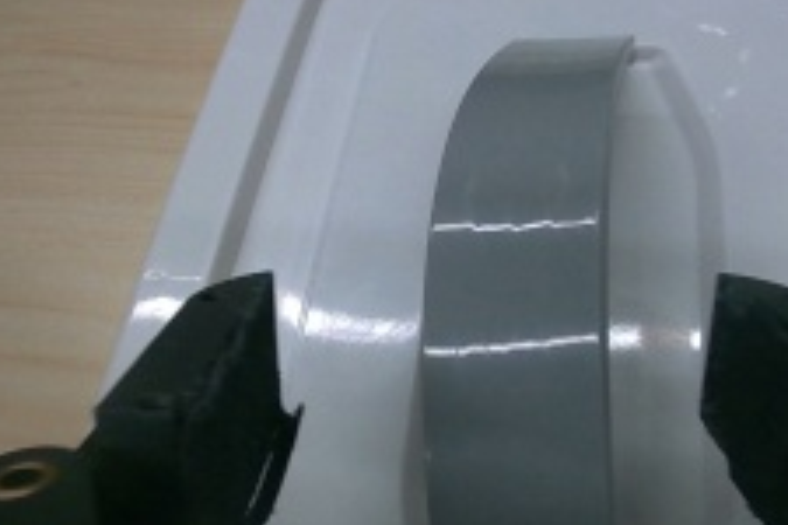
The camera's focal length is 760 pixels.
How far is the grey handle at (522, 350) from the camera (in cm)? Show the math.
Actual span: about 2.4 cm
Endpoints: (421, 349), (607, 352)
Span in the image = sqrt((607 - 421)^2 + (352 - 349)^2) = 186 px
Depth = focal length * actual span / span in the image = 760 * 2.4 / 186 = 9.8 cm
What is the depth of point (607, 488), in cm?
9.3
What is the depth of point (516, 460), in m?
0.095
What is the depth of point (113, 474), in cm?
6.7
